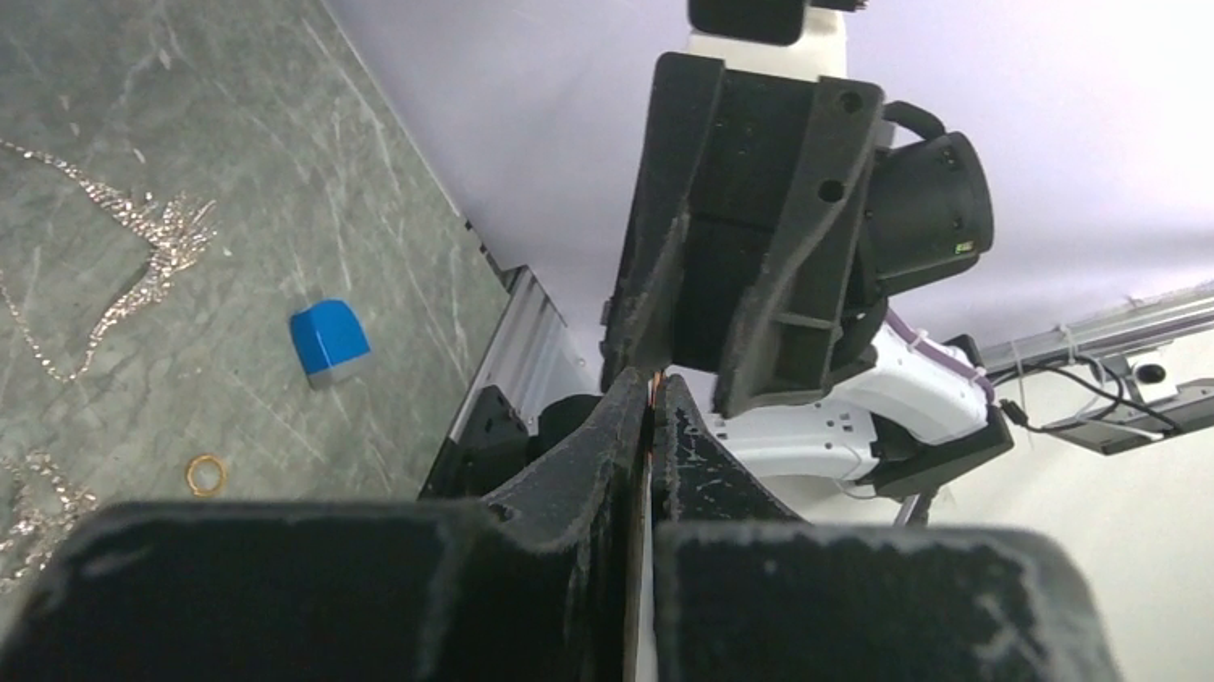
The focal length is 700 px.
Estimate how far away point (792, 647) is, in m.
0.030
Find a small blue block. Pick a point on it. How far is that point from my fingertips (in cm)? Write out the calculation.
Where the fingertips would meet: at (654, 380), depth ≈ 14.9 cm
Small blue block: at (330, 343), depth ≈ 44.6 cm
Ahead = object depth - fingertip depth = 44.6 - 14.9 = 29.7 cm
Right of the fingertips ≈ -22.1 cm
Down from the fingertips ≈ 1.1 cm
Distance = sqrt(ahead^2 + right^2 + down^2) = sqrt(29.7^2 + (-22.1)^2 + 1.1^2) = 37.0 cm
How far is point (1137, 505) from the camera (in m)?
0.936
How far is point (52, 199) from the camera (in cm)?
33.4
